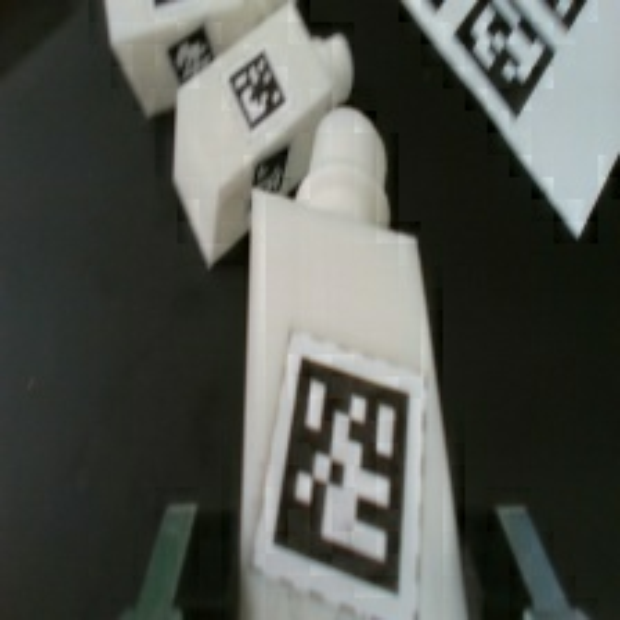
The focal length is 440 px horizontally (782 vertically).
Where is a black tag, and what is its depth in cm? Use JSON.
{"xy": [256, 89], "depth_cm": 20.1}
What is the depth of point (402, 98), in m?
0.260
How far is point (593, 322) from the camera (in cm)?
23.6
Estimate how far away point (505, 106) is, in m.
0.267
